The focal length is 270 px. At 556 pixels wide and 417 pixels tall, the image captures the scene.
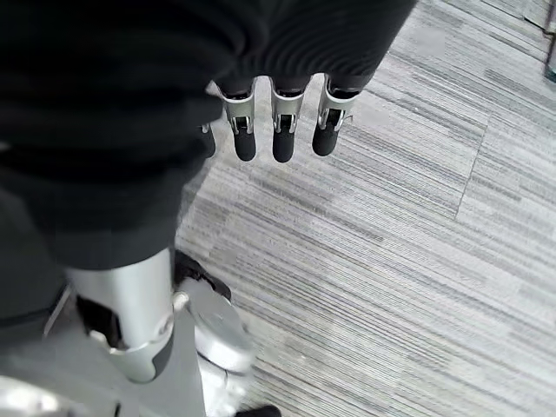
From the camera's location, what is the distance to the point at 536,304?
55.1cm

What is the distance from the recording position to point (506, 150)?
2.024ft

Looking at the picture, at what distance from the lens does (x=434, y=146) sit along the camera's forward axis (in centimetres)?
61.6

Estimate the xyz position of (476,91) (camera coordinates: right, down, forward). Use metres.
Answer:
(0.502, -0.303, 0.644)

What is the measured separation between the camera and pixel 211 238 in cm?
56.2

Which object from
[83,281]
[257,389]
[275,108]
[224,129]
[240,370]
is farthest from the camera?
[224,129]

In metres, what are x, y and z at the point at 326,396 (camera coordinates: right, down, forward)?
(0.116, 0.332, 0.512)

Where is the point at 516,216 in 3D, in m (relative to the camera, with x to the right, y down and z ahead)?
(0.545, -0.006, 0.587)

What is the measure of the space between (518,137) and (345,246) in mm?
484

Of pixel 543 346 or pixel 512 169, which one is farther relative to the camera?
pixel 512 169

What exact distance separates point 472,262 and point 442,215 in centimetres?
11.1

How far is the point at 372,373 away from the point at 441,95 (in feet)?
2.082

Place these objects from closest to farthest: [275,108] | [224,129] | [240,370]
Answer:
[275,108] < [240,370] < [224,129]

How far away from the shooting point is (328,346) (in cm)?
52.9

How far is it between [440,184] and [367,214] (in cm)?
17.7

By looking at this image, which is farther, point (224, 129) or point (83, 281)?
point (224, 129)

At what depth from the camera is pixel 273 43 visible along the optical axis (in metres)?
0.070

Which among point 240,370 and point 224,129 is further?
point 224,129

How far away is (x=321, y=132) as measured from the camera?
165mm

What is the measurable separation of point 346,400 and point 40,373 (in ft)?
1.693

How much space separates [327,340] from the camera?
1.742 ft

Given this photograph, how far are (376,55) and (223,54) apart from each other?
52 millimetres

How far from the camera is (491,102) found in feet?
2.097
